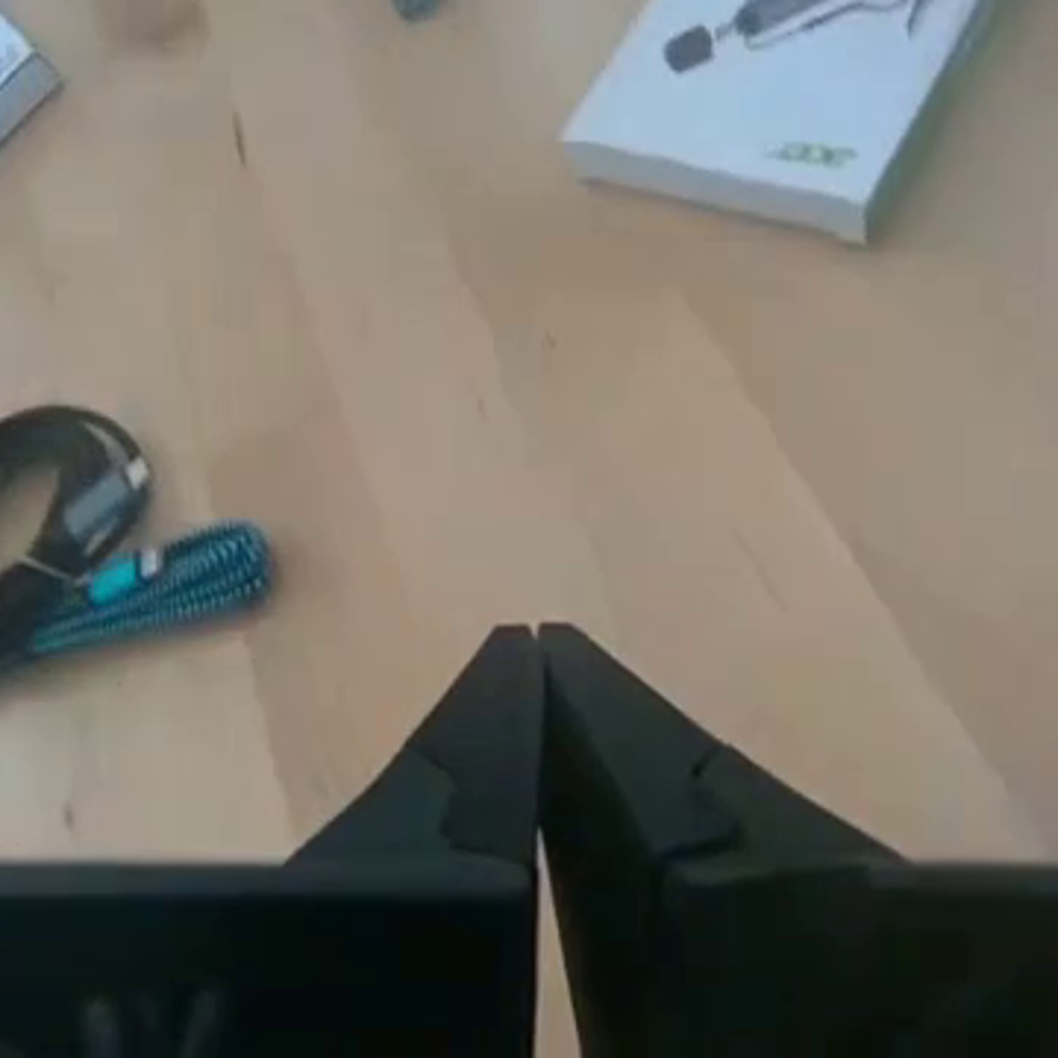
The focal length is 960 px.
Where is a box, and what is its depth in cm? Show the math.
Pixel: (762, 101)
Opposite edges: (571, 121), (930, 121)
Span in the image = 930 - 571 = 359 px
True span ~ 8.9 cm
Distance from the camera = focal length * true span / span in the image = 960 * 8.9 / 359 = 23.8 cm
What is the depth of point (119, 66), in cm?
40.9
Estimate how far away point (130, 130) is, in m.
0.383
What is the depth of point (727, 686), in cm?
19.6
